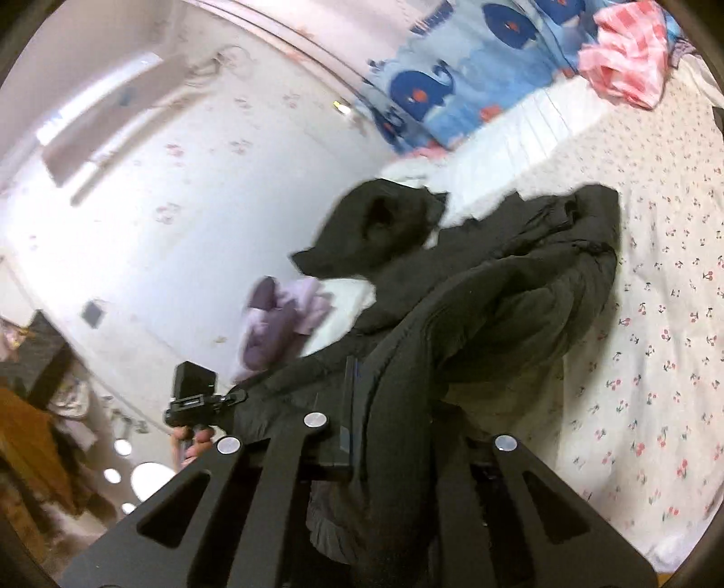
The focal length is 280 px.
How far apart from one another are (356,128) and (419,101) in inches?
18.81

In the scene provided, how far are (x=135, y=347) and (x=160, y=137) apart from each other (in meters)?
1.02

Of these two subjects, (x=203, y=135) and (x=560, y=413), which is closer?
(x=560, y=413)

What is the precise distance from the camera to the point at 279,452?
6.9cm

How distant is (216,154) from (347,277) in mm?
945

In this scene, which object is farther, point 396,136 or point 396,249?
point 396,136

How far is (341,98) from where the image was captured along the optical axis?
1.18 m

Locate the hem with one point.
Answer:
[407,362]

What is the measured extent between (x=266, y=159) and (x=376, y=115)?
601 millimetres

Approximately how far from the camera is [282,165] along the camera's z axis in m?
1.32

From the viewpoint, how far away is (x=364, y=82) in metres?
0.95

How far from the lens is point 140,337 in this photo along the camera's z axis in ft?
2.82

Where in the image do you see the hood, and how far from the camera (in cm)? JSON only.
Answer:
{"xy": [376, 226], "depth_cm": 90.2}

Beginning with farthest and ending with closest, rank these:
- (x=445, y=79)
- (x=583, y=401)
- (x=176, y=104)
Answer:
(x=176, y=104) → (x=445, y=79) → (x=583, y=401)

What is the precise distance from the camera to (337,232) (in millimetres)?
964

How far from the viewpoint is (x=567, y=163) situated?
44.6 cm

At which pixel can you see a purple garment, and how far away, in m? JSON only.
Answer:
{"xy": [276, 321], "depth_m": 0.738}

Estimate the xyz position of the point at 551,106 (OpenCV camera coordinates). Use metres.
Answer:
(0.567, -0.552, 0.533)

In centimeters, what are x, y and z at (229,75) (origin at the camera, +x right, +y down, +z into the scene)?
(-80.2, -134.2, 118.3)

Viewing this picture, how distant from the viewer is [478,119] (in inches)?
34.35
